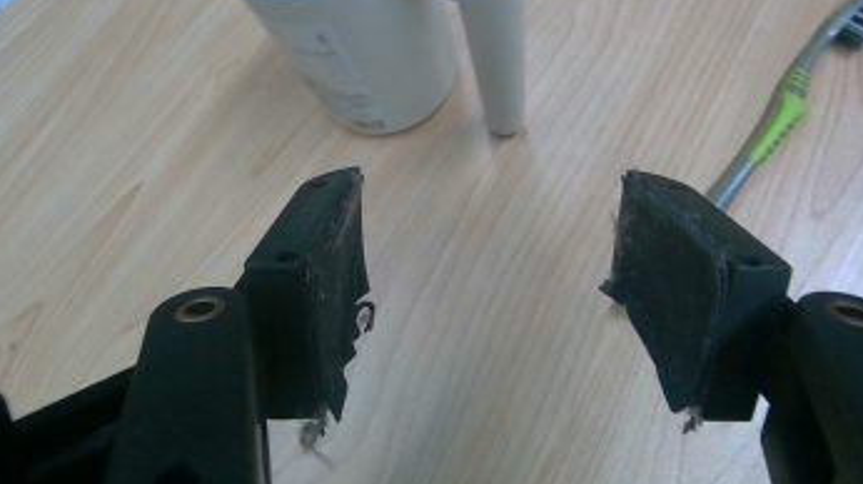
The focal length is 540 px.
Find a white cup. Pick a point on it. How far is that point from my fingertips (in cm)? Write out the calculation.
Where the fingertips would meet: pixel (487, 231), depth ≈ 11.4 cm
White cup: pixel (340, 16), depth ≈ 18.1 cm
Forward = object depth - fingertip depth = 18.1 - 11.4 = 6.7 cm
Right of the fingertips ≈ -4.3 cm
Down from the fingertips ≈ -6.7 cm
Straight-line distance = sqrt(forward^2 + right^2 + down^2) = sqrt(6.7^2 + (-4.3)^2 + (-6.7)^2) = 10.4 cm
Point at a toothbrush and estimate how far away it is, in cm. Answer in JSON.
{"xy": [859, 18], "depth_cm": 22.9}
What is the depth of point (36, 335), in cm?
25.0
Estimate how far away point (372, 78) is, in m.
0.214
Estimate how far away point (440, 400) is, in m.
0.206
